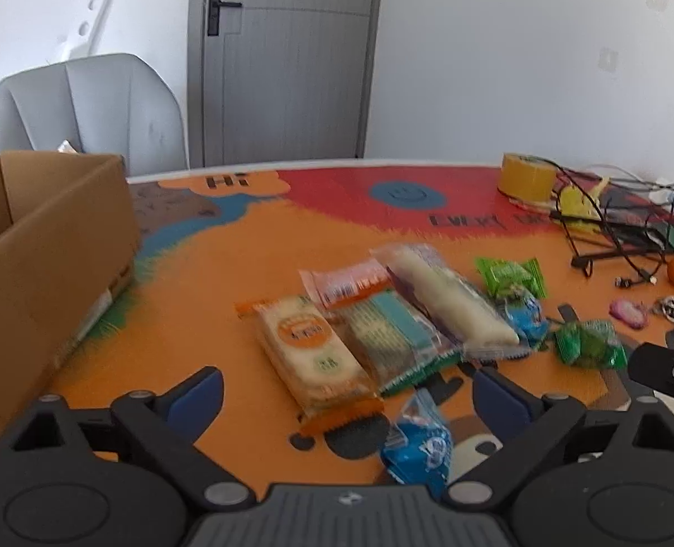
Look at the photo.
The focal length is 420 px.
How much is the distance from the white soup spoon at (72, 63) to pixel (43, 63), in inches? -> I can't answer that: there isn't a white soup spoon in the photo.
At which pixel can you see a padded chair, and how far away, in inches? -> (86, 112), 29.9 in
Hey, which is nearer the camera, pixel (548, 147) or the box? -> Should be the box.
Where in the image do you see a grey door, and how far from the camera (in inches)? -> (287, 33), 65.2 in
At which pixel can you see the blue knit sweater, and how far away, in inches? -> The camera can't see the blue knit sweater from here.
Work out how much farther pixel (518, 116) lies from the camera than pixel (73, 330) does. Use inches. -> About 31.3 in.
